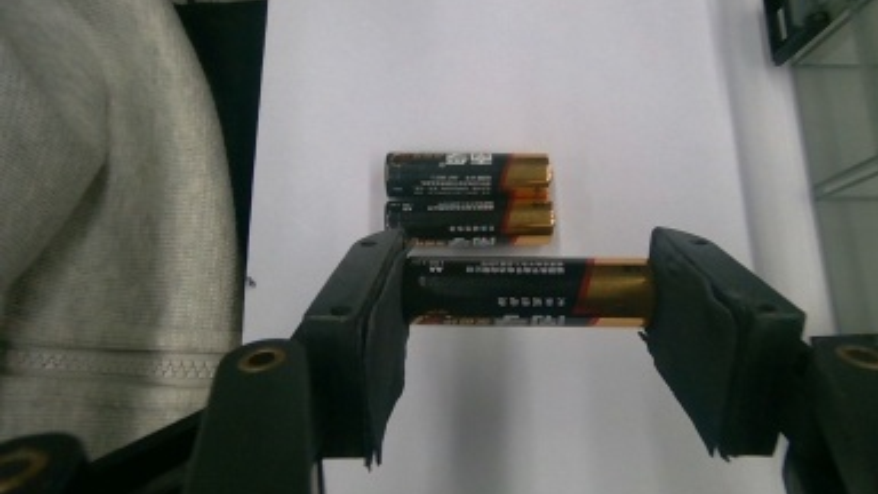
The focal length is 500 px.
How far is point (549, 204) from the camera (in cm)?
14.6
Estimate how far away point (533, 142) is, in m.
0.163
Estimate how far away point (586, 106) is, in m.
0.166
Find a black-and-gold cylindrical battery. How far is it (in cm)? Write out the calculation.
Pixel: (463, 291)
Opposite edges: (403, 289), (652, 292)
Apparent size = sqrt((652 - 403)**2 + (292 - 289)**2) = 249 px
Physical size ~ 4.2 cm
Depth = focal length * physical size / apparent size = 500 * 4.2 / 249 = 8.4 cm
